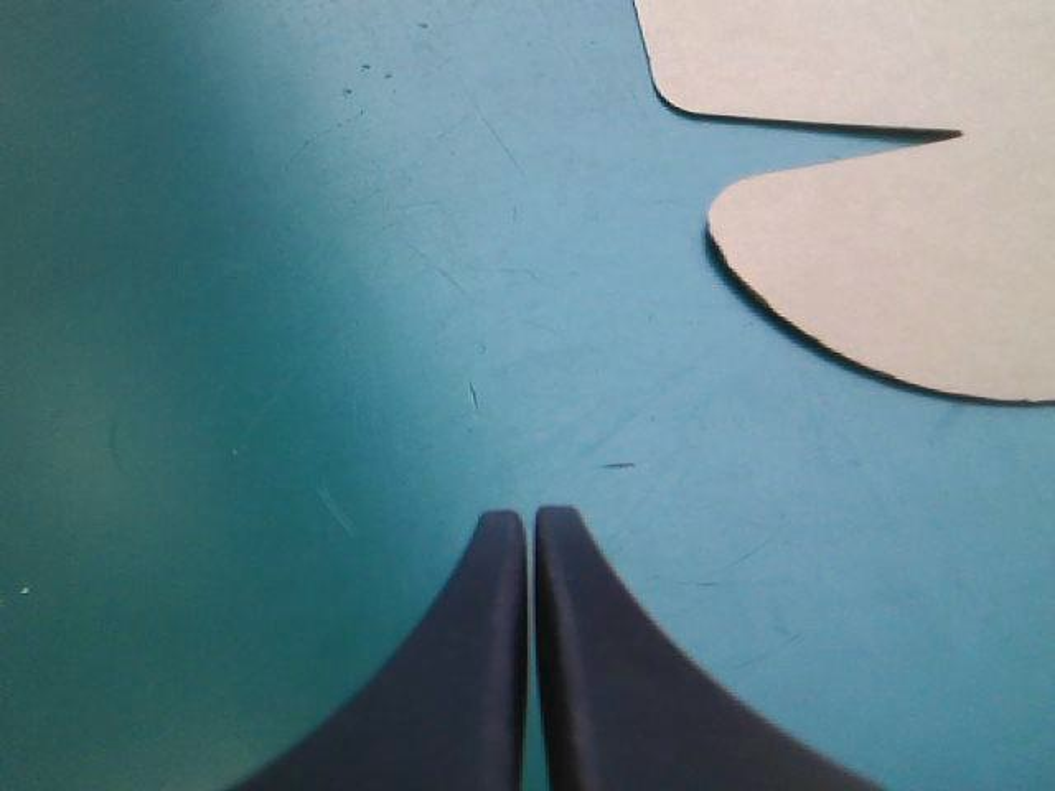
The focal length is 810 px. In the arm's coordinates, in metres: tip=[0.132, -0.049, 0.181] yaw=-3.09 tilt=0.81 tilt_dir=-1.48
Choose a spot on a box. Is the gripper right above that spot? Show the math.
Box: pixel (889, 266)
Where the gripper would land: (553, 654)
Gap right in the picture: about 0.117 m
Gap up in the picture: about 0.119 m
Picture right, in the arm's axes = (cos(yaw), sin(yaw)) = (cos(-3.09), sin(-3.09)) = (-0.999, -0.052)
Picture up, in the arm's axes = (-sin(yaw), cos(yaw)) = (0.052, -0.999)
Move = gap right * picture right + gap up * picture up = 0.117 * (-0.999, -0.052) + 0.119 * (0.052, -0.999) = (-0.111, -0.125) m
Goal = tip + move = (0.132, -0.049) + (-0.111, -0.125) = (0.021, -0.174) m
Length of the move = sqrt((-0.111)^2 + (-0.125)^2) = 0.167 m
Lined up (within 0.02 m)? 0.167 >= 0.02, so no
